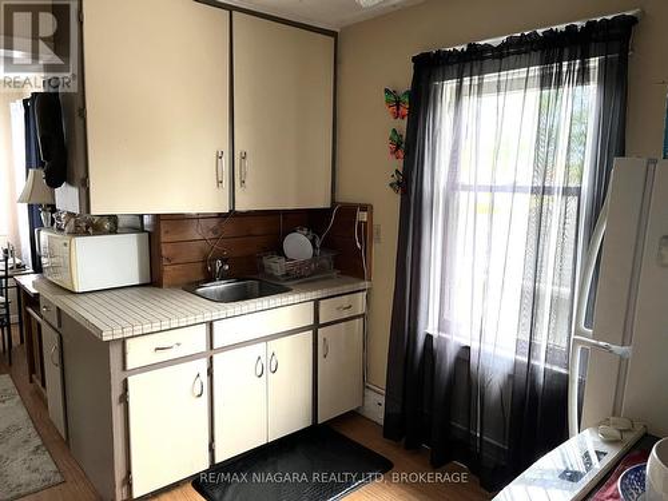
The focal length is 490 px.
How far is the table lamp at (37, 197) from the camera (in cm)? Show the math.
Endpoints: (30, 168), (48, 226)
Actual size ≈ 39.0 cm
Size in pixels = √((48 − 30)² + (226 − 168)²) = 61 px
Depth = focal length × actual size / size in pixels = 490 × 39.0 / 61 = 313.3 cm
